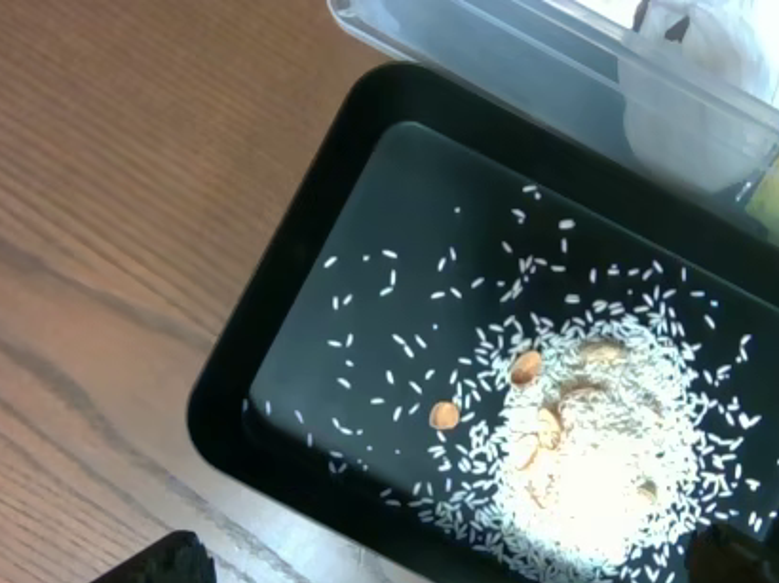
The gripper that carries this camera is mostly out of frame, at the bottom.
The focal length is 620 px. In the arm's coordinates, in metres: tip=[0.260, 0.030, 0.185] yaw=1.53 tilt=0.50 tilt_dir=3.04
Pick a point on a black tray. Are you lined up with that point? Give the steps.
Black tray: at (306, 302)
Spot straight below the gripper: (427, 434)
Offset right in the image ~ -0.057 m
Offset up in the image ~ 0.061 m
Image right, in the arm's axes = (cos(yaw), sin(yaw)) = (cos(1.53), sin(1.53)) = (0.041, 0.999)
Image up, in the arm's axes = (-sin(yaw), cos(yaw)) = (-0.999, 0.041)
Move = offset right * image right + offset up * image up = -0.057 * (0.041, 0.999) + 0.061 * (-0.999, 0.041) = (-0.063, -0.054) m
Goal = tip + move = (0.260, 0.030) + (-0.063, -0.054) = (0.197, -0.024) m
Length of the move = sqrt((-0.063)**2 + (-0.054)**2) = 0.083 m
Lined up (within 0.02 m)? 0.083 >= 0.02, so no
